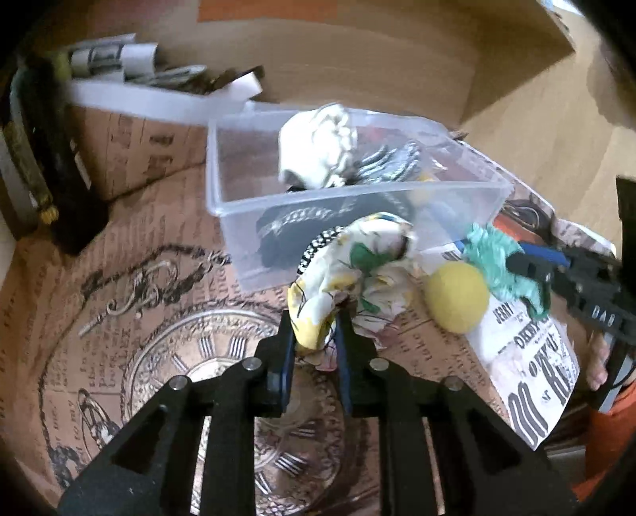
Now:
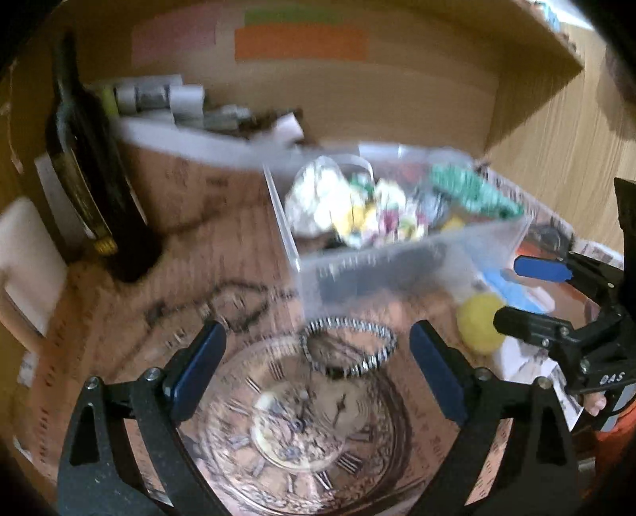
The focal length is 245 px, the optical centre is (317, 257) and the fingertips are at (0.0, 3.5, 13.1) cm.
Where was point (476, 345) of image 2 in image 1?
[448, 323]
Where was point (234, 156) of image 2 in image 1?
[180, 111]
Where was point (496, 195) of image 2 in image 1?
[472, 159]
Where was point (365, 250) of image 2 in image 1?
[310, 194]
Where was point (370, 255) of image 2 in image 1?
[319, 205]
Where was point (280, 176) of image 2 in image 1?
[228, 130]
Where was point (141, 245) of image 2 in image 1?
[88, 214]
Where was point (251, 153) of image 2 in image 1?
[198, 107]
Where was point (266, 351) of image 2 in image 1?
[197, 323]
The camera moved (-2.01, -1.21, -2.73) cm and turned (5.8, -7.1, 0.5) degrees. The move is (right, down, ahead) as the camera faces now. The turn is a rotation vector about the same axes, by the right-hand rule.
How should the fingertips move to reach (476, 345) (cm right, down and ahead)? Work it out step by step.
Match in image 1: (448, 323)
Lens distortion: too large to triangulate
Depth ≈ 14.6 cm
Right of the camera ≈ 11.9 cm
Down from the camera ≈ 6.6 cm
From the fingertips = (right, down, depth) − fingertips = (11.9, 6.6, 14.6) − (0.0, 3.5, 13.1) = (11.9, 3.1, 1.5) cm
Between the fingers? no
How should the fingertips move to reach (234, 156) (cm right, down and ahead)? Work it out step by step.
Match in image 1: (180, 111)
Lens distortion: too large to triangulate
Depth ≈ 21.5 cm
Right of the camera ≈ -8.1 cm
Down from the camera ≈ -9.8 cm
From the fingertips = (right, down, depth) − fingertips = (-8.1, -9.8, 21.5) − (0.0, 3.5, 13.1) = (-8.1, -13.3, 8.4) cm
Between the fingers? no
